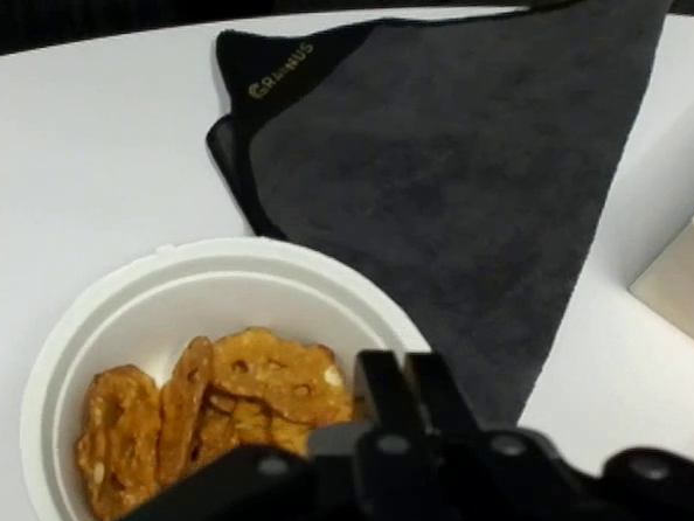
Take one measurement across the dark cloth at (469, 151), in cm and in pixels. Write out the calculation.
True size ≈ 20.9 cm
Opposite edges: (217, 63), (605, 200)
Apparent size = √((605 - 217)² + (200 - 63)²) = 411 px
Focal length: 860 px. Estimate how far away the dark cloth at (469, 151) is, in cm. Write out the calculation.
Depth = focal length × true size / apparent size = 860 × 20.9 / 411 = 43.7 cm
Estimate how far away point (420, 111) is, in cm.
44.6
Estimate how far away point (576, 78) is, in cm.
45.5
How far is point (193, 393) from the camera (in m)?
0.327
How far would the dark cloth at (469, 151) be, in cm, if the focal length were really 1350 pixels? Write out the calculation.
Depth = focal length × true size / apparent size = 1350 × 20.9 / 411 = 68.6 cm
